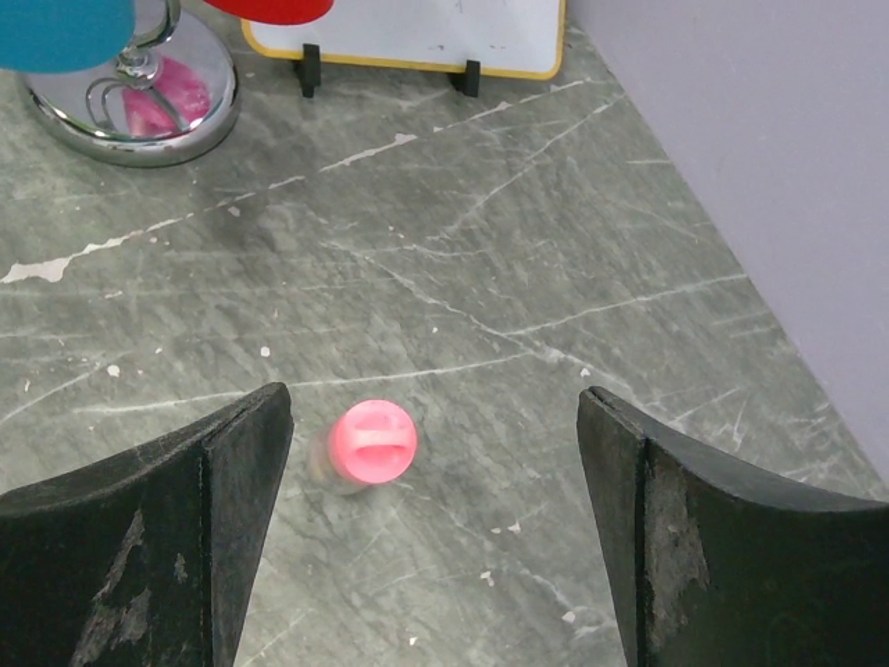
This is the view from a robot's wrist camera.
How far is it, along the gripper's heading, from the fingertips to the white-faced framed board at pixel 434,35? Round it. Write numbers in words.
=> Forty-three centimetres
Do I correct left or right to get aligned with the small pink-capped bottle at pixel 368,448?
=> Left
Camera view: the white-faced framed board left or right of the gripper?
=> Left
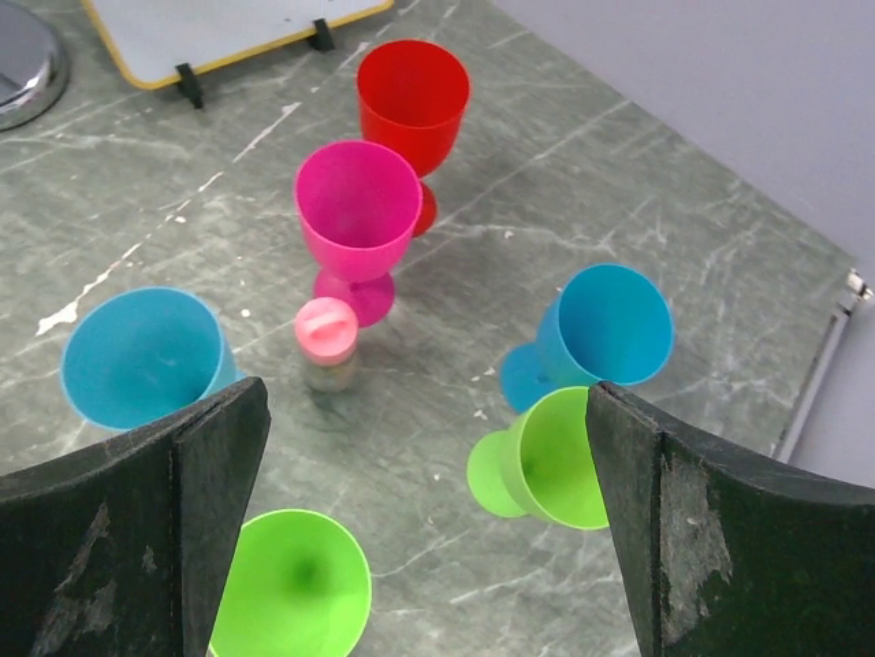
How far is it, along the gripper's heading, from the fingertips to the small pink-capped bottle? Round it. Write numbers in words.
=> Fourteen centimetres
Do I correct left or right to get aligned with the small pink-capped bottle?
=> Left
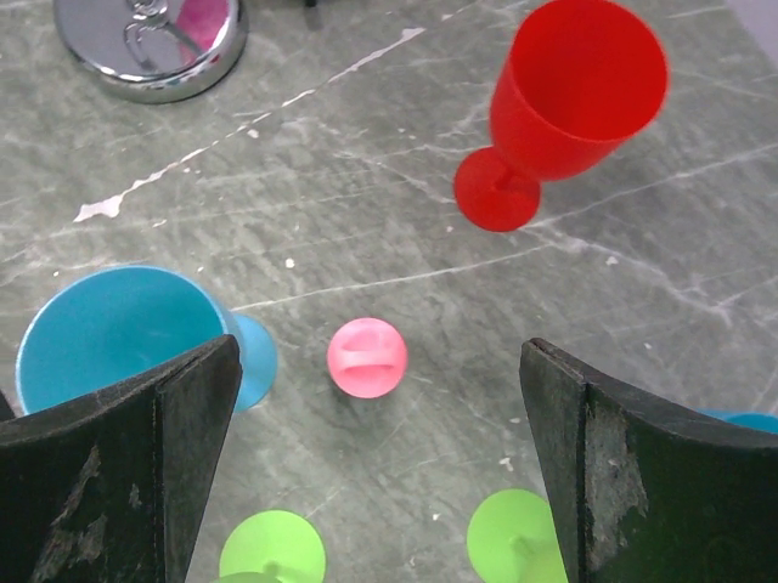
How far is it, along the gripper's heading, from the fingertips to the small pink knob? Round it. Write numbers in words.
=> Four centimetres
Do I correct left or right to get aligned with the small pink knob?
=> Left
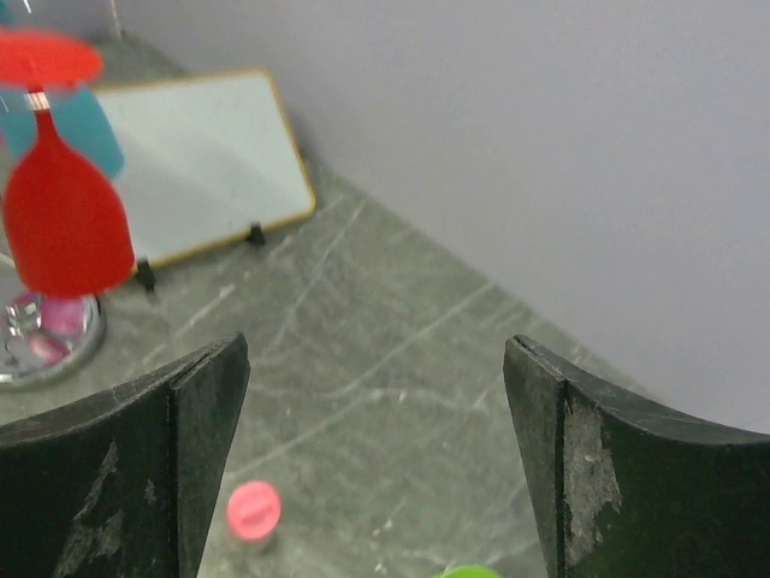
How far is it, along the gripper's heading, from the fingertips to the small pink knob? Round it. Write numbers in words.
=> Two centimetres
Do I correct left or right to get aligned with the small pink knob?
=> Left
